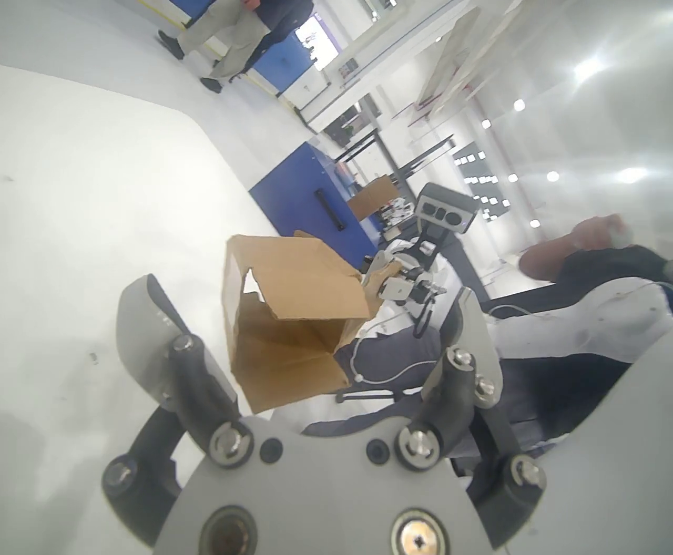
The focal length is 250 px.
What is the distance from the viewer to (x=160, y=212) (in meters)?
0.386

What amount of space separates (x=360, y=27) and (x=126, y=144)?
719.8 cm

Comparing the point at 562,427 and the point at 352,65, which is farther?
the point at 352,65

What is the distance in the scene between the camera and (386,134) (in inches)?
267.41

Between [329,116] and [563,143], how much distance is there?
5.036 meters

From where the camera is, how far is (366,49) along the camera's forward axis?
521.6 cm

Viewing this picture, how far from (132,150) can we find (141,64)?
85.49 inches

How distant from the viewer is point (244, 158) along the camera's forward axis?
2.389m

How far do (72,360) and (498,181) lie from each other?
314.82 inches

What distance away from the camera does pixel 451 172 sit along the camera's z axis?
613.8 cm

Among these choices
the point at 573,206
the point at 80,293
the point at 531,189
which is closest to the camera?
the point at 80,293

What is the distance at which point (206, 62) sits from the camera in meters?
2.978

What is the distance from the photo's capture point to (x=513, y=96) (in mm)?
5205

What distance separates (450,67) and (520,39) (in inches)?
73.32

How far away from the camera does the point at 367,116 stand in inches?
255.40

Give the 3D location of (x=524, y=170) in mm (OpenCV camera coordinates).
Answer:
(4842, -2605, 5907)

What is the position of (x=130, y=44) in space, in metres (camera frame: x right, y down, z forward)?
(-1.492, -1.763, 1.721)

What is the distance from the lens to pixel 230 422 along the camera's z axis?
0.062m

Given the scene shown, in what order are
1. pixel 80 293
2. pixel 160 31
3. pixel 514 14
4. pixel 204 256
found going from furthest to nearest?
pixel 514 14 → pixel 160 31 → pixel 204 256 → pixel 80 293

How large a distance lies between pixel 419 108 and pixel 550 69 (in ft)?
9.841

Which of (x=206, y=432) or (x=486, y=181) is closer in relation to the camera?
(x=206, y=432)

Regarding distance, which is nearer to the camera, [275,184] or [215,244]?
[215,244]

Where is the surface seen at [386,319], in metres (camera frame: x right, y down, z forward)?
(0.895, 0.637, 3.767)
